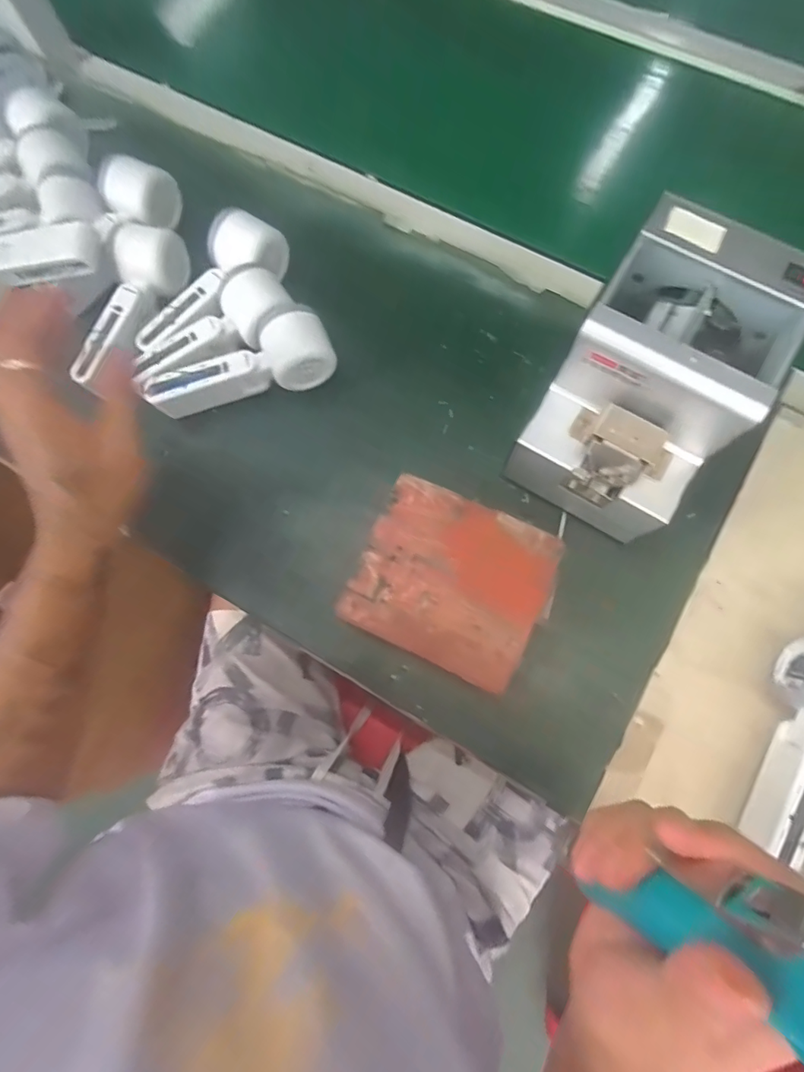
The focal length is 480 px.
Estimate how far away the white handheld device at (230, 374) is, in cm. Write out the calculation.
Edge pixels: (161, 412), (326, 333)
Actual size ≈ 16.3 cm
Apparent size = √((326 - 161)² + (412 - 333)²) = 183 px
Depth = focal length · actual size / apparent size = 480 · 16.3 / 183 = 42.8 cm
